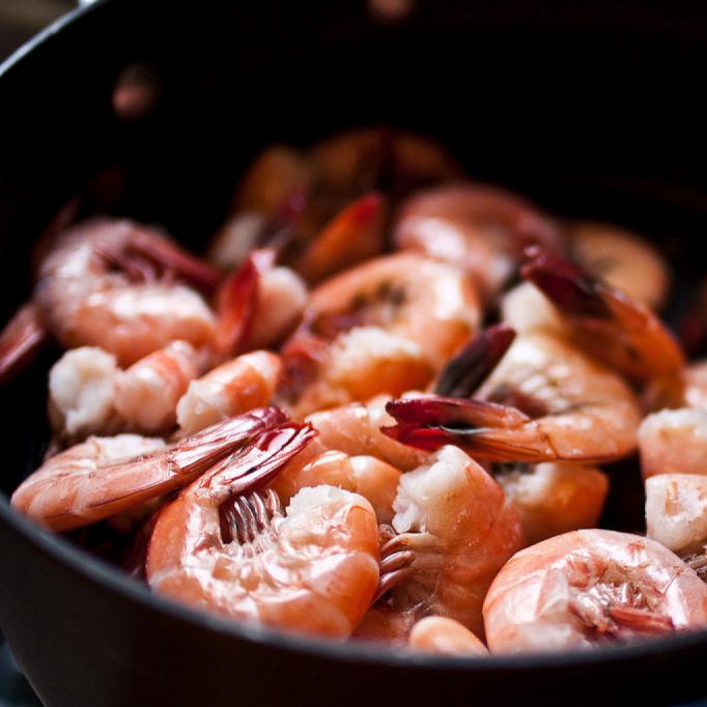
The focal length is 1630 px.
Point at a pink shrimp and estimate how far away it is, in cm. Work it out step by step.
Location: (128, 472)
Opposite edges: (15, 507), (284, 421)
Span in pixels = √((284 − 15)² + (507 − 421)²) = 282 px
Actual span ≈ 6.2 cm
Distance from the camera = focal length × actual span / span in pixels = 1630 × 6.2 / 282 = 35.8 cm
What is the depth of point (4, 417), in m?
0.421
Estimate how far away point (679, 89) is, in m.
0.500
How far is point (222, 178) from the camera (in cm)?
49.8
